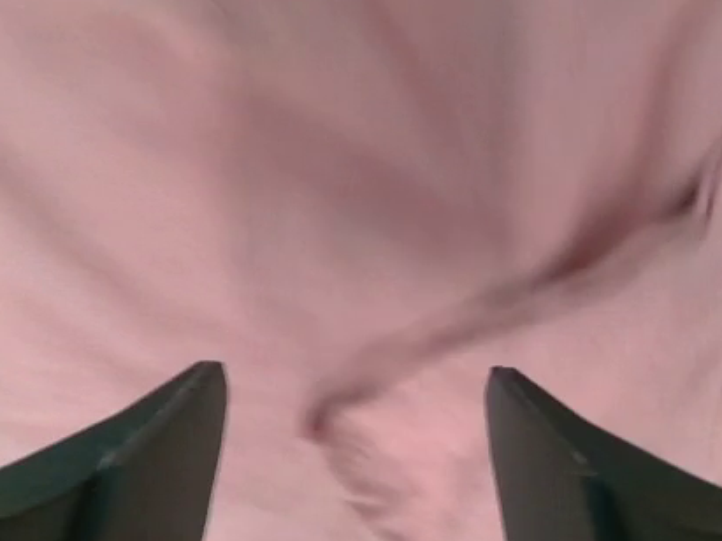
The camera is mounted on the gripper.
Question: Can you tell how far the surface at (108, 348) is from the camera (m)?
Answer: Looks like 0.21 meters.

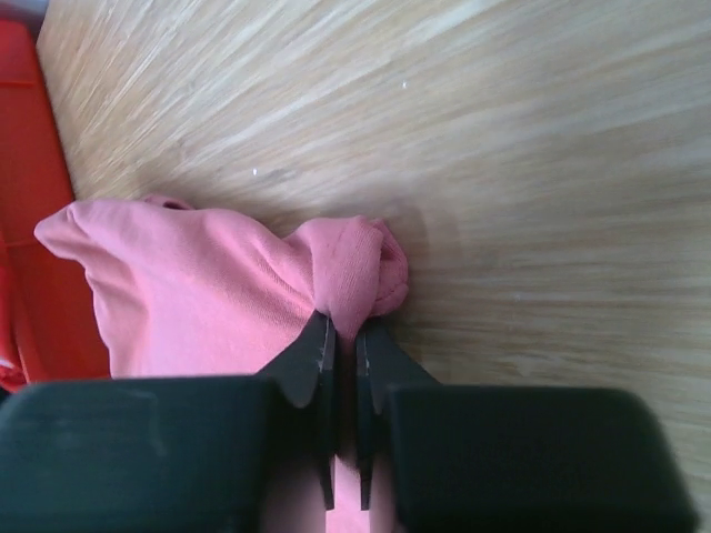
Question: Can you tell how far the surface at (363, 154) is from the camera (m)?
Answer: Looks like 0.14 meters.

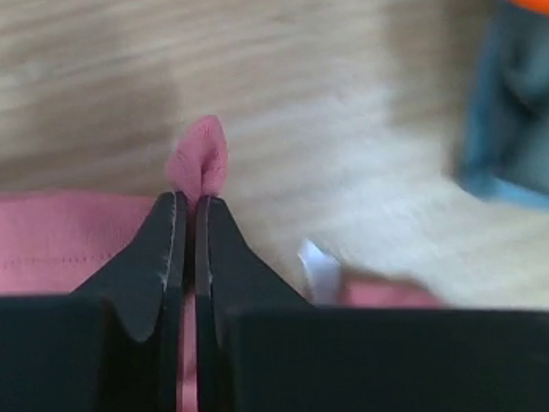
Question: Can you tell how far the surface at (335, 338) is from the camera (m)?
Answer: Looks like 0.04 meters.

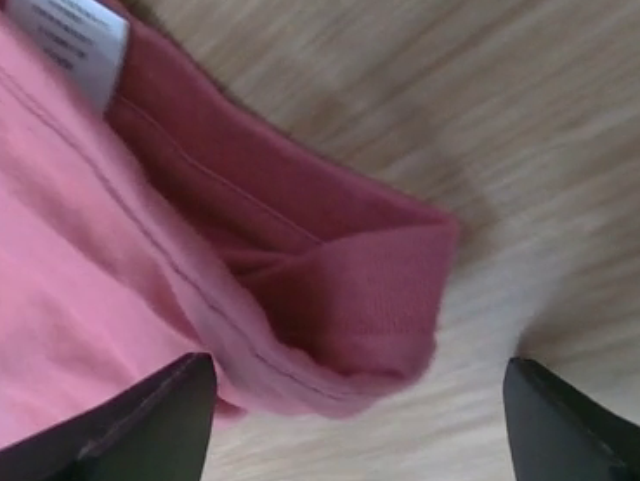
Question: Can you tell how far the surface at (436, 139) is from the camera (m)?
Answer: Looks like 0.13 meters.

